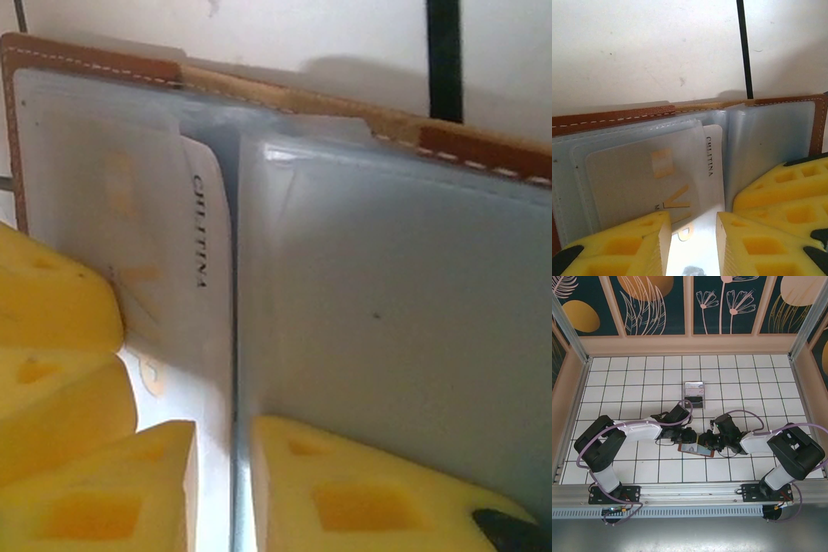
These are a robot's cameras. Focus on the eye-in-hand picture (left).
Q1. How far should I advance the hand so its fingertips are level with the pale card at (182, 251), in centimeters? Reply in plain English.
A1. Counting only the direction the gripper points, the pale card at (182, 251) is ahead of the jaw tips by 1.5cm.

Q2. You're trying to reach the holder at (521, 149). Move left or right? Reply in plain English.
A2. With respect to the fingers, the holder at (521, 149) is located on the right.

